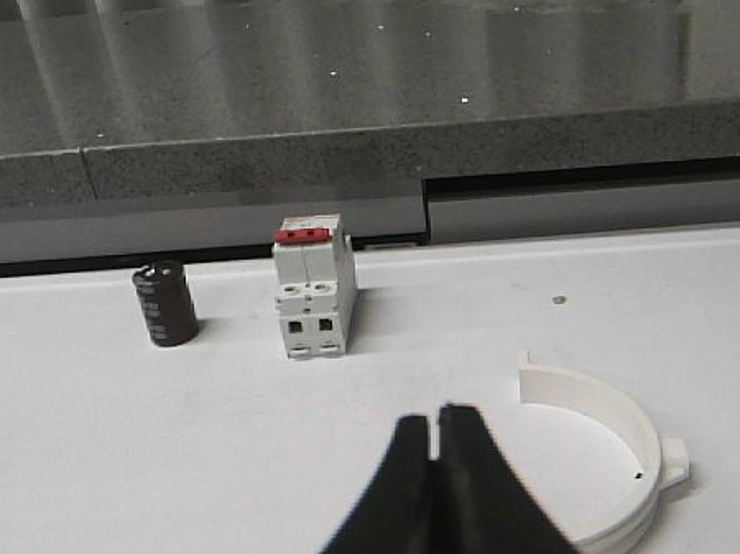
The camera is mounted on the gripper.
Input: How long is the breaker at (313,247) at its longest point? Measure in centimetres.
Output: Around 8.2 centimetres
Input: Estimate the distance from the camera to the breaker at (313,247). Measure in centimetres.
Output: Around 46.3 centimetres
